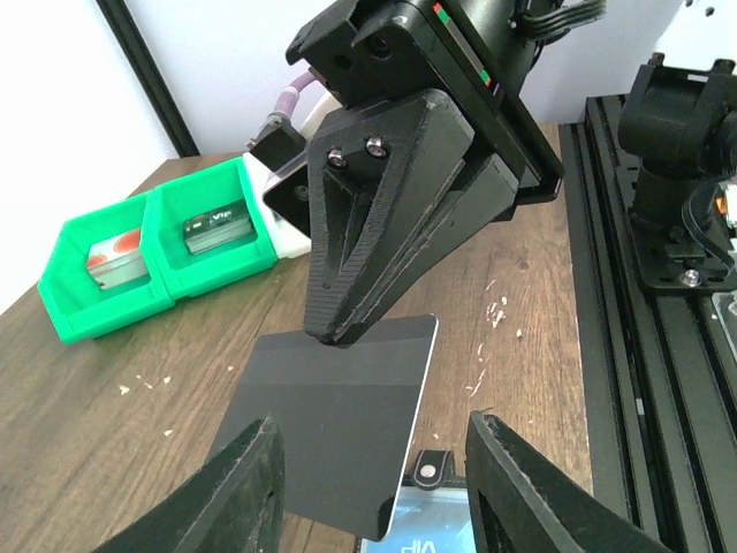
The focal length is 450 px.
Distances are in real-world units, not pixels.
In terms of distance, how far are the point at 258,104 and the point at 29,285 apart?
0.46 metres

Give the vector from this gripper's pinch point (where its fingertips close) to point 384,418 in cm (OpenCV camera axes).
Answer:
(0.2, -0.1, 1.6)

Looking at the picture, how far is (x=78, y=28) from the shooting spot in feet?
2.27

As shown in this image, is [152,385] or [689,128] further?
[152,385]

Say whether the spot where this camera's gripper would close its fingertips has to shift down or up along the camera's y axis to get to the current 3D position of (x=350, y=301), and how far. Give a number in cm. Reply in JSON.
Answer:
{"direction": "up", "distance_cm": 2.8}

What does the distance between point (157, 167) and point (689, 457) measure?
89.4cm

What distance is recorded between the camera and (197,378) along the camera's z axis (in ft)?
1.40

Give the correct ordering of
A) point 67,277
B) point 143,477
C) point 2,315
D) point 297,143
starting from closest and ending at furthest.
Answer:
point 297,143, point 143,477, point 67,277, point 2,315

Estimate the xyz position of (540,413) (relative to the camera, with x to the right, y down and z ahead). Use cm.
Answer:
(12.2, 9.7, 32.8)

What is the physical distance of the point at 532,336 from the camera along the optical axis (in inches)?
14.92

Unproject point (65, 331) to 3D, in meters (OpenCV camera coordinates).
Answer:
(-0.323, 0.053, 0.468)

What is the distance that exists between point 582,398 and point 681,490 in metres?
0.08

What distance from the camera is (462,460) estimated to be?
31.5cm

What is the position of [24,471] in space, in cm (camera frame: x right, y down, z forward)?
(-30.5, 16.7, 39.1)

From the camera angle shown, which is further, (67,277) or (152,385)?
(67,277)

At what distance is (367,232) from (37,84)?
736mm

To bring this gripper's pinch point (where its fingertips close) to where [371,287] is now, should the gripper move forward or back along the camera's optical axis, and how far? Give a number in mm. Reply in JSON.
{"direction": "forward", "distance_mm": 43}

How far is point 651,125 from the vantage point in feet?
1.15

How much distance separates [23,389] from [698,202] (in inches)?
26.89

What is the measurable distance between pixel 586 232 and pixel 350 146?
1.260ft

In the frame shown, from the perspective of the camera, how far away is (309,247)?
51.1 cm

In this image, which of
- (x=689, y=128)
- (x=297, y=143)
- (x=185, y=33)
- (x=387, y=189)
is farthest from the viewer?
(x=185, y=33)

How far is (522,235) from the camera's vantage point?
0.48m

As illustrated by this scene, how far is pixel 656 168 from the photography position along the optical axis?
0.39 m

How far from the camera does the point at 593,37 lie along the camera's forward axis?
0.61m

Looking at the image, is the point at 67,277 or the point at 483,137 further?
the point at 67,277

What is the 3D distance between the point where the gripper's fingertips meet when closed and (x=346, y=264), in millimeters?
61
